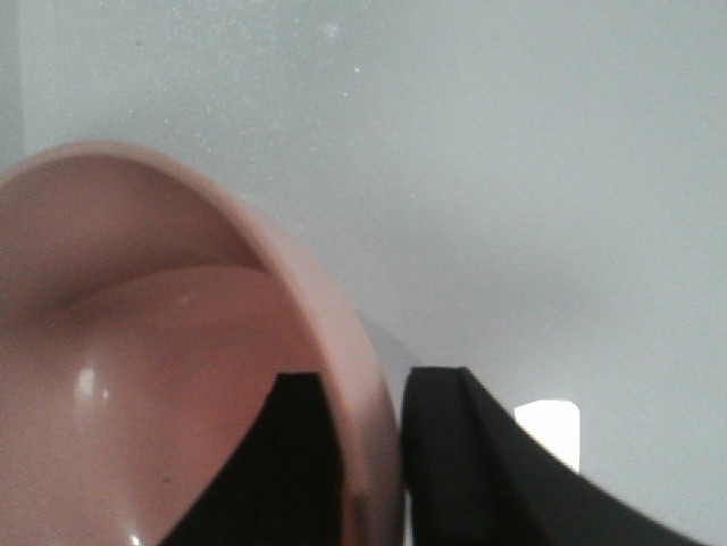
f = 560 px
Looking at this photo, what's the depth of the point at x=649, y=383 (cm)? Roughly 16.4 centimeters.
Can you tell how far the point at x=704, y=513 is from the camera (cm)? Roughly 16.3 centimeters.
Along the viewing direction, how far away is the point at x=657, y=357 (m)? Roughly 0.163 meters.
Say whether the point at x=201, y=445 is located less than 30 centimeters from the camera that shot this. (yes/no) Yes.
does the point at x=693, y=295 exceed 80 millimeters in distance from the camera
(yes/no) Yes.
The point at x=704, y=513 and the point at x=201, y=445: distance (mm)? Roughly 145 millimeters.
